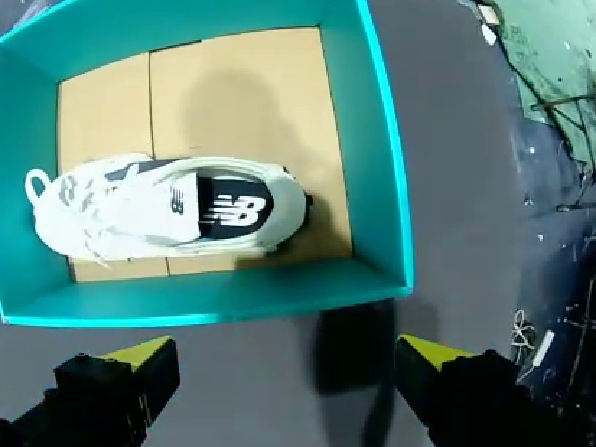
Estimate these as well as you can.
1. Say the depth of the surface at 248,85. Use meters.
Roughly 0.320 m.
2. Depth reading at the surface at 364,427? Use meters.
Roughly 0.366 m.
3. Depth of the surface at 207,136 from the viewer? Use meters.
Roughly 0.320 m.
